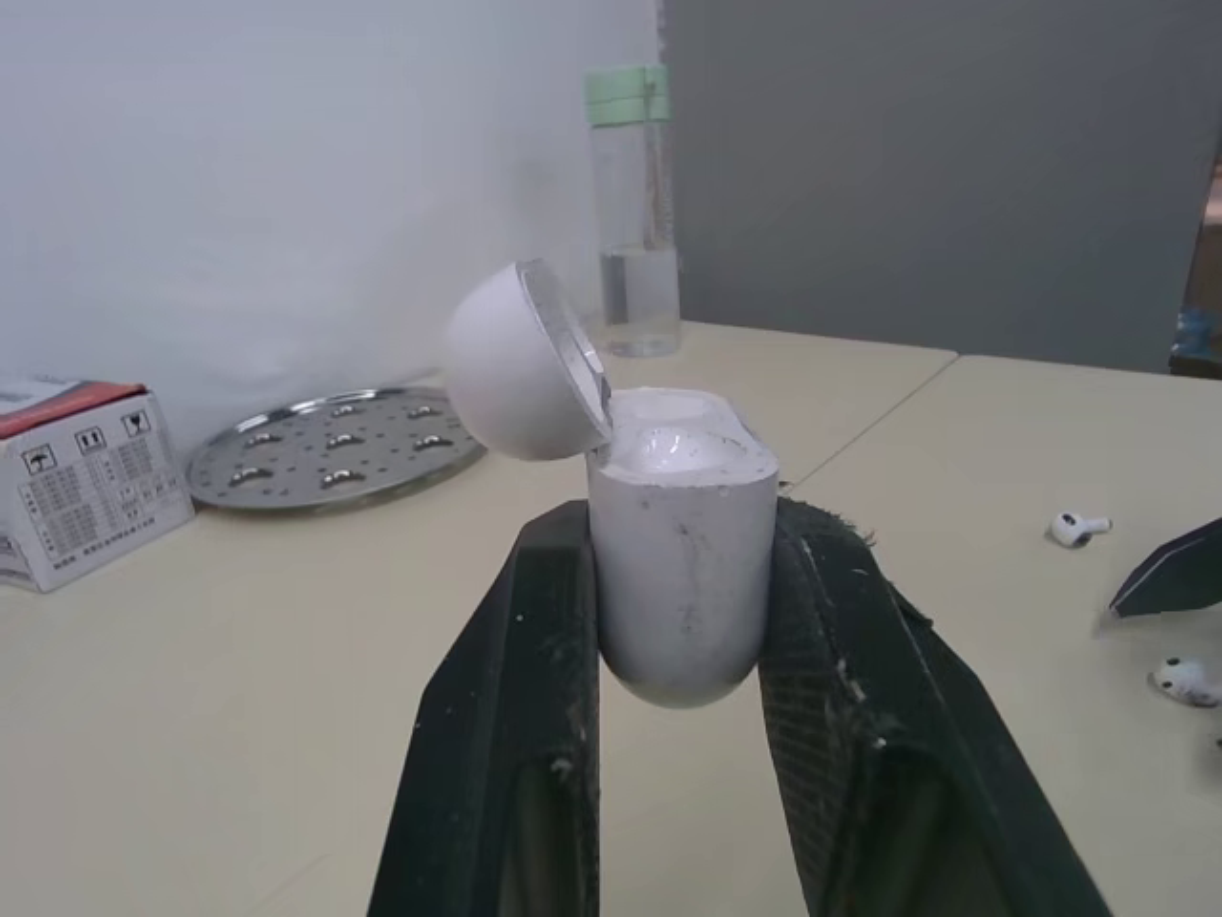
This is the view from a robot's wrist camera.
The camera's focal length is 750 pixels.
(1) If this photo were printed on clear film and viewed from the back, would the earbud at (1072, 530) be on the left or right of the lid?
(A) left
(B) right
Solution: (A)
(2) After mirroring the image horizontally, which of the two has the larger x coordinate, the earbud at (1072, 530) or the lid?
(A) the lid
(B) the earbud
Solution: (A)
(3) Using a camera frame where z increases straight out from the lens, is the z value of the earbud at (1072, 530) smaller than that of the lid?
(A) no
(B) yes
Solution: (A)
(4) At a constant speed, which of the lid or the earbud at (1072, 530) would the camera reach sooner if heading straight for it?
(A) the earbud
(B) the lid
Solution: (B)
